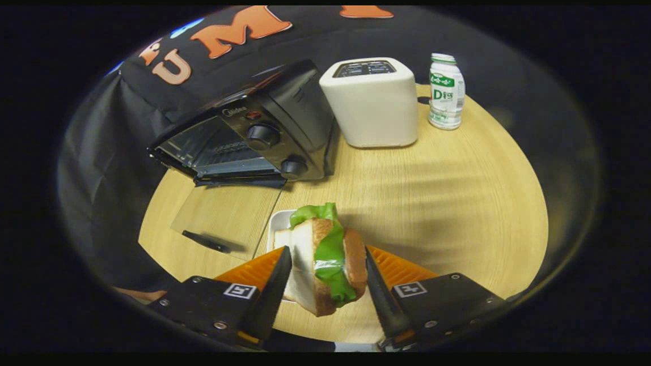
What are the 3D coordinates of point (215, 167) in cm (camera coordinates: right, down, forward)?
(-25.1, -4.2, 36.9)

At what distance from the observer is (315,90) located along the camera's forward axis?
0.805 ft

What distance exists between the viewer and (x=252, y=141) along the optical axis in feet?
0.588

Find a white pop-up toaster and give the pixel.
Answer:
(372, 103)

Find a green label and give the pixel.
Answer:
(446, 92)

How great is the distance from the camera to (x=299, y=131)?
203 mm

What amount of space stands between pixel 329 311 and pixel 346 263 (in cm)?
4.6

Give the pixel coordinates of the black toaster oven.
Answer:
(253, 133)

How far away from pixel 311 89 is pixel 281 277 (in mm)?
261

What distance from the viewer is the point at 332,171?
27.8 centimetres

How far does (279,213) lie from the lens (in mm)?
222

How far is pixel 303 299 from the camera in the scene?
0.368 feet

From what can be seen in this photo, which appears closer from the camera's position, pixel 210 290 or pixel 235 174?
pixel 210 290

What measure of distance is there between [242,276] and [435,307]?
10.2 cm

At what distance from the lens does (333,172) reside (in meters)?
0.282

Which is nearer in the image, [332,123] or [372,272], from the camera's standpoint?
[372,272]

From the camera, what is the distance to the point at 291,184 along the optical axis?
1.014ft

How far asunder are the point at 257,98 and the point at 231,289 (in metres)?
0.168

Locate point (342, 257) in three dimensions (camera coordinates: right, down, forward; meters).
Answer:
(0.011, 0.057, 0.114)

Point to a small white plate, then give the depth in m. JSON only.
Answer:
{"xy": [277, 224], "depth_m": 0.224}

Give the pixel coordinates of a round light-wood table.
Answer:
(440, 201)

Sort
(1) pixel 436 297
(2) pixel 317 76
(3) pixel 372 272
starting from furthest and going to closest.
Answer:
(2) pixel 317 76
(3) pixel 372 272
(1) pixel 436 297
